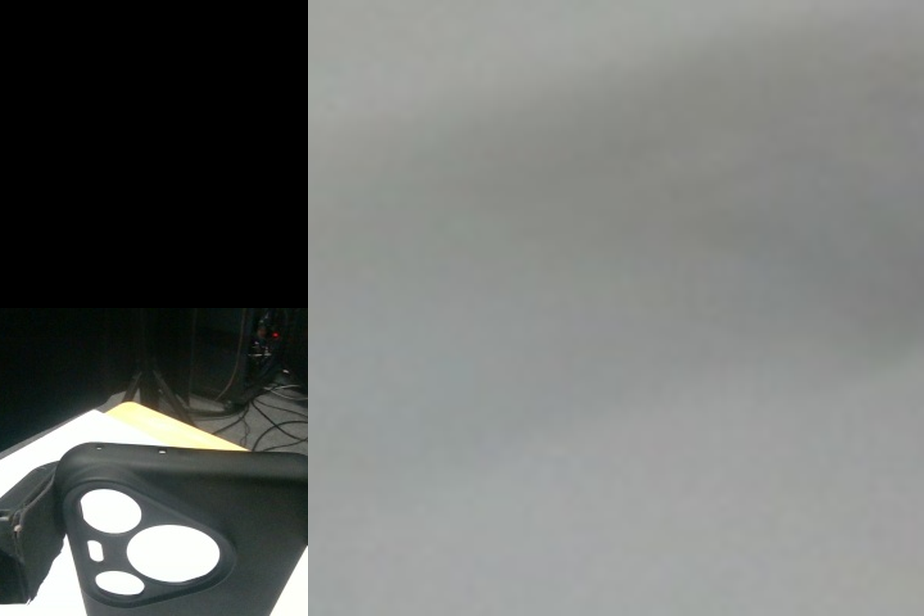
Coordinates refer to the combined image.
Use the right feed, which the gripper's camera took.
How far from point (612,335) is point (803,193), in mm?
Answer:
76 mm.
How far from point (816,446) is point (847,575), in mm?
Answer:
33 mm.
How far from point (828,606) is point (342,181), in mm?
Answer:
160 mm.
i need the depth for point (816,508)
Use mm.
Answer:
254 mm.
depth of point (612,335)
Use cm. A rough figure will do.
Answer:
29 cm.
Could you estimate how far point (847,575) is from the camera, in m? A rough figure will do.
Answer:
0.24 m.
